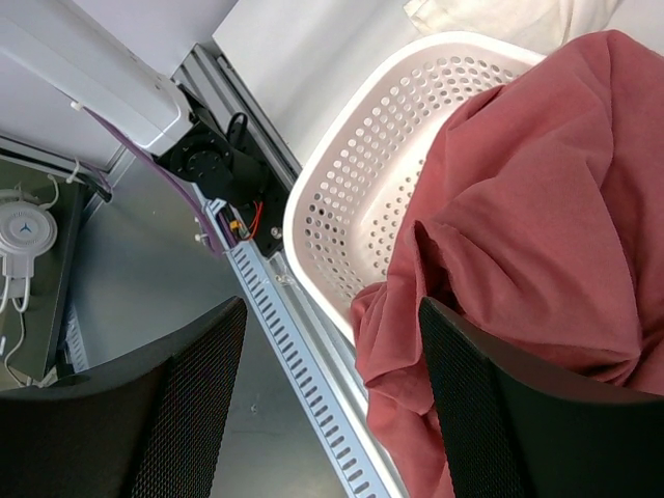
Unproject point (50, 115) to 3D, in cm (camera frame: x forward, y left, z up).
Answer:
(62.3, 44.5, 21.1)

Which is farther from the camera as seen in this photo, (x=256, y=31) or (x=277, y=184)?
(x=256, y=31)

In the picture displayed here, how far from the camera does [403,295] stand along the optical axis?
0.904 ft

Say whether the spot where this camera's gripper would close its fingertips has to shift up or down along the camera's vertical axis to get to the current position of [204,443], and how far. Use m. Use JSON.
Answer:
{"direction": "down", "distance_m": 0.033}

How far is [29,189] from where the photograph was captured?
2.470 ft

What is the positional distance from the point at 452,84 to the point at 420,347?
0.803 feet

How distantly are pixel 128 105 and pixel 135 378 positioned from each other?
325mm

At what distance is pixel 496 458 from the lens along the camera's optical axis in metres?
0.08

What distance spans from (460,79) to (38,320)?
0.79 meters

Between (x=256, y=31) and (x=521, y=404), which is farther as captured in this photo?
(x=256, y=31)

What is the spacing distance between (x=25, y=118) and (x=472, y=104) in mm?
661

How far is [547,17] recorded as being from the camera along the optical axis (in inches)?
14.30

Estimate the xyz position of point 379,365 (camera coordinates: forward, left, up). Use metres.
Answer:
(0.245, -0.026, -0.069)

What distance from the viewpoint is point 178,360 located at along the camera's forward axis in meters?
0.09

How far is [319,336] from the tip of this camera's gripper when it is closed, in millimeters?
286

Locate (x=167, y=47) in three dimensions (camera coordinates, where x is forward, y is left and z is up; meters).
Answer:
(0.644, 0.271, 0.328)

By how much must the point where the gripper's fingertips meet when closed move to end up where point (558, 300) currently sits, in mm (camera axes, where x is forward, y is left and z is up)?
(40, -105, -6)

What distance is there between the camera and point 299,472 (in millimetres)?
406

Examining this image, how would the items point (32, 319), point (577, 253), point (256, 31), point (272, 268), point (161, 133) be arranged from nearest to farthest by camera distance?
1. point (577, 253)
2. point (161, 133)
3. point (272, 268)
4. point (256, 31)
5. point (32, 319)

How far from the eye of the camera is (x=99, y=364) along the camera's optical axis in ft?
2.06

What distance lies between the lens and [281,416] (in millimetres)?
430

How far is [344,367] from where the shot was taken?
0.40 metres

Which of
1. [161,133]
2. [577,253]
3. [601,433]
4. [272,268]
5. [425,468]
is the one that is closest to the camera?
[601,433]

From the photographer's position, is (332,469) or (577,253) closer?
(577,253)

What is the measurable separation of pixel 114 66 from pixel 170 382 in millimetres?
315

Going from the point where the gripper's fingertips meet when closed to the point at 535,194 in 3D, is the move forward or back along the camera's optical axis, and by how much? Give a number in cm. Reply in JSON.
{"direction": "forward", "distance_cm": 5.3}

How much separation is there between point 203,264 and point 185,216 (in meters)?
0.09
